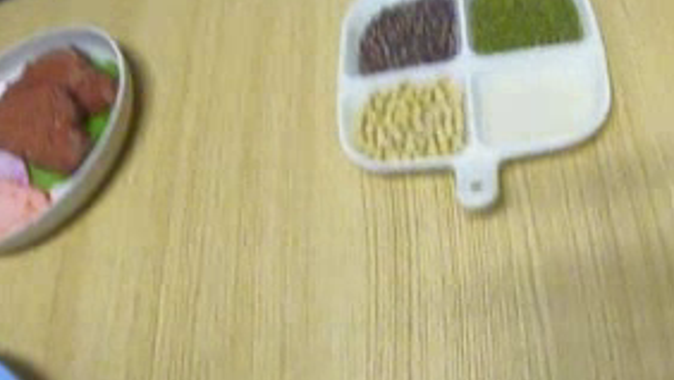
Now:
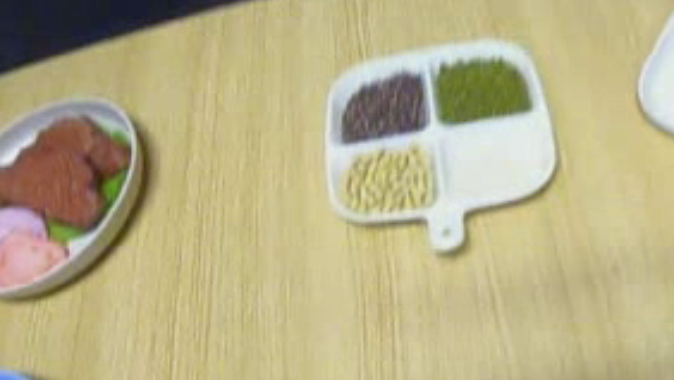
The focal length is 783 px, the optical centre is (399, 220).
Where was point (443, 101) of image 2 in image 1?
[477, 27]
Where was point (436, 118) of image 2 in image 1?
[468, 47]
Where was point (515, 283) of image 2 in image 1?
[556, 245]
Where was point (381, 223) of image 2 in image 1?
[400, 172]
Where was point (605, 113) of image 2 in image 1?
[670, 47]
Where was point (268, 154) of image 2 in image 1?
[274, 87]
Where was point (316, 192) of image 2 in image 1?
[326, 133]
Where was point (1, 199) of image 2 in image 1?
out of view
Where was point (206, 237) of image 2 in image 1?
[201, 184]
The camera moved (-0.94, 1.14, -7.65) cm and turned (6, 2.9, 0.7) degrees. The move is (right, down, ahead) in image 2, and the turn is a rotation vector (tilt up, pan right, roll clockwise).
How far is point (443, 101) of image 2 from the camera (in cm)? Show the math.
Match in image 1: (477, 27)
Lens distortion: too large to triangulate
Estimated depth ~ 55.4 cm
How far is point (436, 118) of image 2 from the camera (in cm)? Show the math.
Match in image 1: (468, 47)
Lens distortion: too large to triangulate
Estimated depth ~ 54.6 cm
